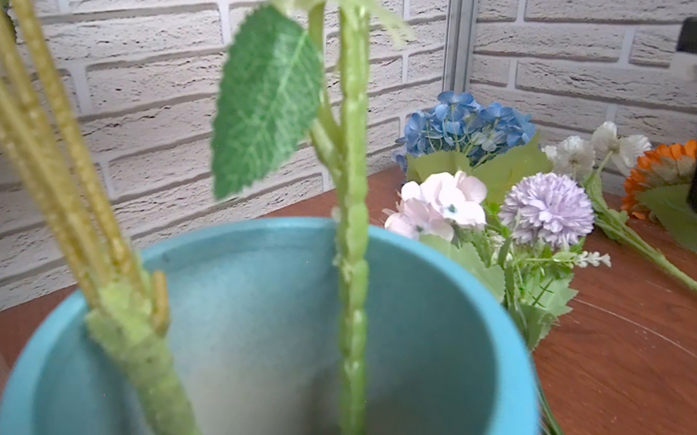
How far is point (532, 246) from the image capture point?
0.385 meters

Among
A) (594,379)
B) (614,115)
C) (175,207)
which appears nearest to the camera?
(594,379)

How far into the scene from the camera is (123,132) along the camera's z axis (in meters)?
0.443

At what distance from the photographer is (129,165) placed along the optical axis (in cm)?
45.7

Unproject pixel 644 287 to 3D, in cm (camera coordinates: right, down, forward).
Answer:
(27.9, 6.2, 45.0)

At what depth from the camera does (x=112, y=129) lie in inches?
17.11

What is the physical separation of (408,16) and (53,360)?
2.285 ft

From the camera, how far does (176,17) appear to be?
44.6cm

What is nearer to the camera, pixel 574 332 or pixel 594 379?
pixel 594 379

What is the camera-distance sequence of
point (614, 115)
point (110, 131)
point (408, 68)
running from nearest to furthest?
1. point (110, 131)
2. point (614, 115)
3. point (408, 68)

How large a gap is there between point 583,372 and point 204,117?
44.5cm

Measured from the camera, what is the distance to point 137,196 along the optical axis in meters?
0.473

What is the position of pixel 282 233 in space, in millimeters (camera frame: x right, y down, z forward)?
(-15, 3, 93)

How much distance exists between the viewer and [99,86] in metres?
0.414

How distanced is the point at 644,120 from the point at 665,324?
0.308 m

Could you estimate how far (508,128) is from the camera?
573 mm

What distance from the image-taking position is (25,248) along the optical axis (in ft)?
1.351

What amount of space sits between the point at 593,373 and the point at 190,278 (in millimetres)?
358

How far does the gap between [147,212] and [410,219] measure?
33.5cm

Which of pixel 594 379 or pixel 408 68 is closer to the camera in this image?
pixel 594 379

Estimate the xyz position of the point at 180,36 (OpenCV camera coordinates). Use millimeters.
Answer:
(-191, -191, 454)

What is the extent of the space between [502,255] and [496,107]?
0.916ft

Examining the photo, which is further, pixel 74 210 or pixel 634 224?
pixel 634 224
